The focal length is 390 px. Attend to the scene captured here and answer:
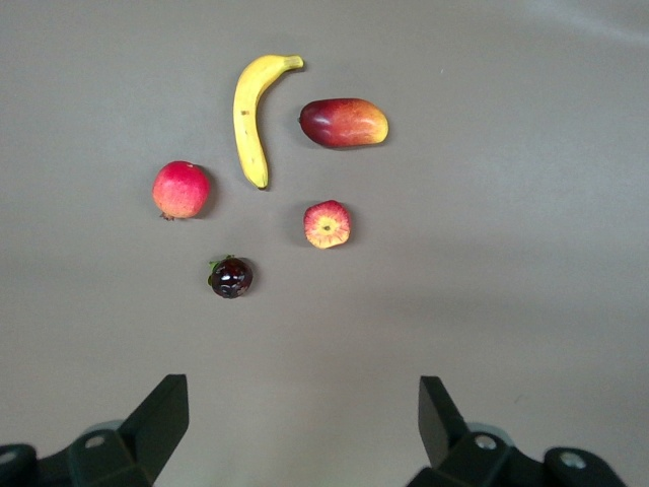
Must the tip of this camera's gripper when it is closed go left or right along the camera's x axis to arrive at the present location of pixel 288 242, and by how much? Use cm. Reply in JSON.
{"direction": "left", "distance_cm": 5.0}

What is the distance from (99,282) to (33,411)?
0.256 m

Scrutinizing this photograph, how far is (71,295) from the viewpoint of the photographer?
621mm

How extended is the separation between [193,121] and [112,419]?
0.507 metres

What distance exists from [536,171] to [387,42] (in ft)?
0.956

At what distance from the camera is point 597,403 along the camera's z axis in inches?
25.04

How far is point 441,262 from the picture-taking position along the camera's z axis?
60.7 cm

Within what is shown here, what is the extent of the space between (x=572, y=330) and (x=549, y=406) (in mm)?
133

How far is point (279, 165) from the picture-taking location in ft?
1.931

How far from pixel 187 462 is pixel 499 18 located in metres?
0.849

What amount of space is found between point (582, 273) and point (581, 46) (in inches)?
13.12

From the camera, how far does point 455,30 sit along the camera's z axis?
1.823 feet

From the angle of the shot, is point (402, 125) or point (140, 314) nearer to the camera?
point (402, 125)

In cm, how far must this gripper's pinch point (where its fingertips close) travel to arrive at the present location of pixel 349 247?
44.8

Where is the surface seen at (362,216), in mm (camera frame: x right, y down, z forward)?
(53, -47, 598)

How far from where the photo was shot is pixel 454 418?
0.119m

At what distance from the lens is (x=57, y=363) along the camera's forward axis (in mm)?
639

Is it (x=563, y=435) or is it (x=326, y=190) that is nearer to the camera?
(x=326, y=190)

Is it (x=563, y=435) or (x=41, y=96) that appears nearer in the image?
(x=41, y=96)

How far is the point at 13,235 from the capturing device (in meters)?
0.606

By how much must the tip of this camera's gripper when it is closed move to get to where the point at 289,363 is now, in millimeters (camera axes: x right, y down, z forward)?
(-51, 125, 471)

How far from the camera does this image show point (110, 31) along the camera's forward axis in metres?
0.561

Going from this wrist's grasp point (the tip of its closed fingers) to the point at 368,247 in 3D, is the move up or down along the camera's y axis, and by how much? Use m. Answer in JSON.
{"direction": "up", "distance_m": 0.063}

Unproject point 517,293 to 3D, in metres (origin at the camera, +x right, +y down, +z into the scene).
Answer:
(0.297, 0.072, 0.612)

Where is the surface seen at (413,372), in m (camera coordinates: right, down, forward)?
(0.138, 0.202, 0.634)
